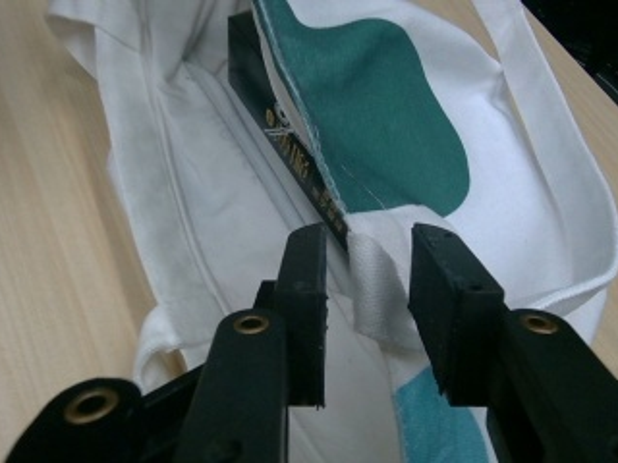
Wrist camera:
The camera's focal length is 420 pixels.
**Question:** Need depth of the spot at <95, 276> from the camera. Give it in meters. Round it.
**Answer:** 0.21 m.

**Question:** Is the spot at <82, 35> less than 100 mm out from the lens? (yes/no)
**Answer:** No.

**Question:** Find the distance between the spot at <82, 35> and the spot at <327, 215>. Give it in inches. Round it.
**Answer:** 7 in.

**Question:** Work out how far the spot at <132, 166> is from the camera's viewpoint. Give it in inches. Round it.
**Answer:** 8 in.

